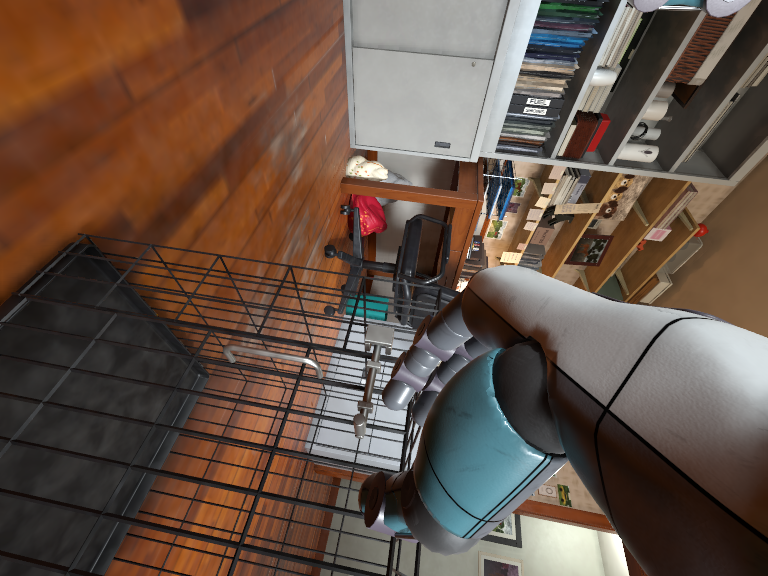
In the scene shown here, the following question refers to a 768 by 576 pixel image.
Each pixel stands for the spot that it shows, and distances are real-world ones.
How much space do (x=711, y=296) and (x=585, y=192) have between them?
1.064 m

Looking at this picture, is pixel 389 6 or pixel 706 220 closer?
pixel 389 6

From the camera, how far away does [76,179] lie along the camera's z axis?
0.447 m

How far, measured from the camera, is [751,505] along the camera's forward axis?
0.047m

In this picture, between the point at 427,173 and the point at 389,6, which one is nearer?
the point at 389,6

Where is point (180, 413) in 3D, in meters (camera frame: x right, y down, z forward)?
(-0.443, 0.273, 0.726)

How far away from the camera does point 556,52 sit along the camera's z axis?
1486 millimetres

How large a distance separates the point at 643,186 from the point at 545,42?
119.7cm

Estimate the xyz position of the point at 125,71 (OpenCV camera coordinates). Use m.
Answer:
(-0.382, -0.320, 0.492)

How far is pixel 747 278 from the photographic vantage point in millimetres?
1990

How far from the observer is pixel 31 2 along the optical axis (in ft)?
1.217

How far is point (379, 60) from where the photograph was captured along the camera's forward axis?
5.039 feet

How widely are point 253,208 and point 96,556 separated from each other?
2.545ft

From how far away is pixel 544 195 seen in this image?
7.178 ft

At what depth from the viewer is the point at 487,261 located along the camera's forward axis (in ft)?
9.400

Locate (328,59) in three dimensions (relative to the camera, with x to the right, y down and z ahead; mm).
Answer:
(-221, -909, 1326)

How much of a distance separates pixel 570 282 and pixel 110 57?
131.21 inches

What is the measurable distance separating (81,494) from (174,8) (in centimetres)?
80.5

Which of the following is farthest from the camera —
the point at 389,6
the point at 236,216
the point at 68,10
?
the point at 389,6

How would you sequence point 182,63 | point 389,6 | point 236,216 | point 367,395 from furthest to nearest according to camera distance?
point 389,6
point 236,216
point 182,63
point 367,395

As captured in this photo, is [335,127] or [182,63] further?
[335,127]

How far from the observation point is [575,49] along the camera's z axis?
146.5cm

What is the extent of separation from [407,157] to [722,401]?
251.9 centimetres
